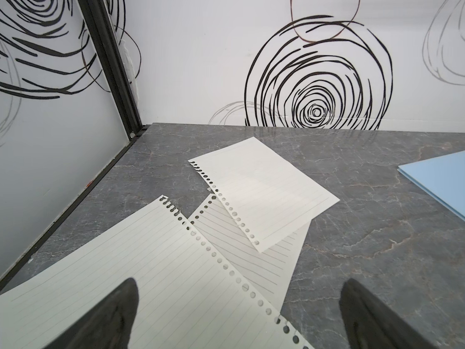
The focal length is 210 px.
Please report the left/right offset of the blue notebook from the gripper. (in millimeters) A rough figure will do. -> Looks like 332mm right.
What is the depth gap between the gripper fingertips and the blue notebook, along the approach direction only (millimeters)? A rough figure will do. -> About 204mm.
